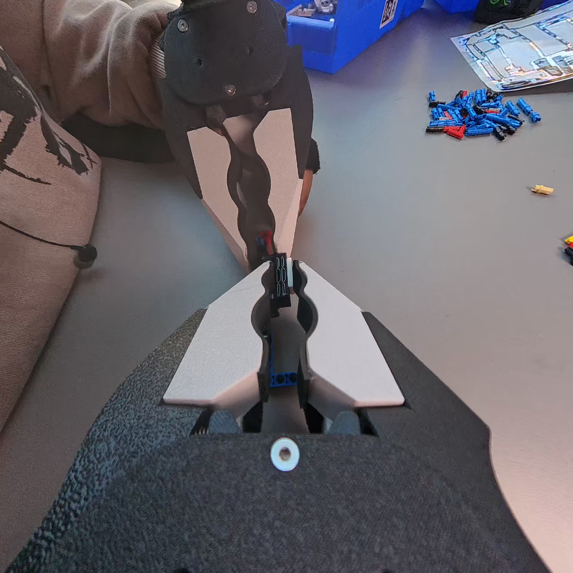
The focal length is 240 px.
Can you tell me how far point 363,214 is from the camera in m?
0.21

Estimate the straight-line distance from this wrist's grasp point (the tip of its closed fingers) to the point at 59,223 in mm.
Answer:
188

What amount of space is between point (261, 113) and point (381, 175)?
0.13 m

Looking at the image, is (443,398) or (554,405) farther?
(554,405)

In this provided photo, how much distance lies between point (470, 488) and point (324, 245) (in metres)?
0.17

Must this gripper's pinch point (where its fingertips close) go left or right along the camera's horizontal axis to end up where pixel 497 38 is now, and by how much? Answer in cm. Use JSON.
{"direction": "right", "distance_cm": 27.7}

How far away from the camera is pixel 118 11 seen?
216mm

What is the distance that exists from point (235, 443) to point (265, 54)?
0.612ft

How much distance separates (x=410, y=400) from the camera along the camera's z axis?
0.210ft

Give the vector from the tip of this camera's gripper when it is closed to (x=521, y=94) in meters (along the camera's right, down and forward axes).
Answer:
(0.263, -0.200, 0.116)

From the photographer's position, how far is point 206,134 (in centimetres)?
15.0

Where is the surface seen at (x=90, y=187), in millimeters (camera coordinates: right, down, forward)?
(-185, -93, 228)

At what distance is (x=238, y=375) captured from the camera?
69 millimetres

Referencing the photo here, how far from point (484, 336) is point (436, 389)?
122 mm

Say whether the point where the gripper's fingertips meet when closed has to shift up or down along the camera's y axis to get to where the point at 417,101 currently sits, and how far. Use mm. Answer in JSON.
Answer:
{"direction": "up", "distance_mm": 201}

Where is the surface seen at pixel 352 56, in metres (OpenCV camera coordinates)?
(0.092, -0.318, 0.333)

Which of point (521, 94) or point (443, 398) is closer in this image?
point (443, 398)

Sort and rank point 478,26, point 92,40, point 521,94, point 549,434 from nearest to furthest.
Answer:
point 549,434
point 92,40
point 521,94
point 478,26

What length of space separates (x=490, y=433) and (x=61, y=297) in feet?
0.97

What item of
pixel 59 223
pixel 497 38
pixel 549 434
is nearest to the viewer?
pixel 549 434

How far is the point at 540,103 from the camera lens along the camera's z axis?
259 mm

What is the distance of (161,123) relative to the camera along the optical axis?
9.81 inches

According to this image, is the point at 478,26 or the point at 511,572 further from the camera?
the point at 478,26

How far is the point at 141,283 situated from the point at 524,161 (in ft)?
1.17

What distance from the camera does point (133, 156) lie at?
0.878ft

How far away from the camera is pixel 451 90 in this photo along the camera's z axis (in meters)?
0.28

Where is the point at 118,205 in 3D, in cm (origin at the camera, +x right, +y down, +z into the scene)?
(-16.8, -8.1, 24.0)
